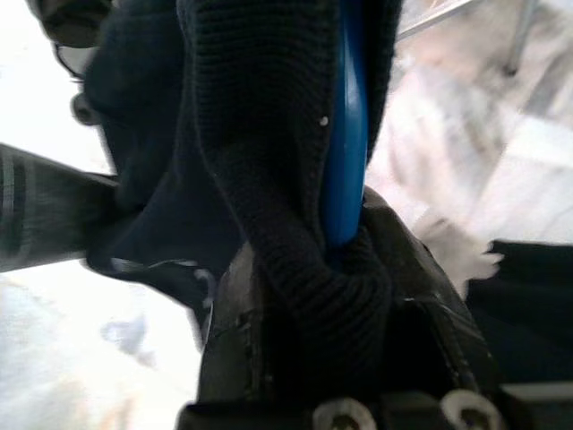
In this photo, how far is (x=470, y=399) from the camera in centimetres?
6.1

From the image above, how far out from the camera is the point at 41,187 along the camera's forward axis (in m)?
0.25

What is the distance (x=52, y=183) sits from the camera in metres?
0.26

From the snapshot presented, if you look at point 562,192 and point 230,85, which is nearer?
point 230,85

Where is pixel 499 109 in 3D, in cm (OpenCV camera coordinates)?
(54.6, -26.0, 92.8)

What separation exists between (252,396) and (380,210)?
0.04 m

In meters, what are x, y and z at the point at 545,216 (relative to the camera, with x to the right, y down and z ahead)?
(0.670, 0.014, 0.934)

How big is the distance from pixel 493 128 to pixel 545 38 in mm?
297

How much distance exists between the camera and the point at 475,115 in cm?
91.5

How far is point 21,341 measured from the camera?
77.7 cm

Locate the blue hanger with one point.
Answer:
[345,134]

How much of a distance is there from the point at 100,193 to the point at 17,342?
72.4 cm

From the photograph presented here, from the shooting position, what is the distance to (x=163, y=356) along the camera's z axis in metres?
0.81

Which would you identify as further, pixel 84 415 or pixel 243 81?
pixel 84 415

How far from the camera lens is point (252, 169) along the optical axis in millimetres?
63

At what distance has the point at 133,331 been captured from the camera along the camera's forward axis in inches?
31.59

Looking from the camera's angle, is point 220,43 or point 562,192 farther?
point 562,192
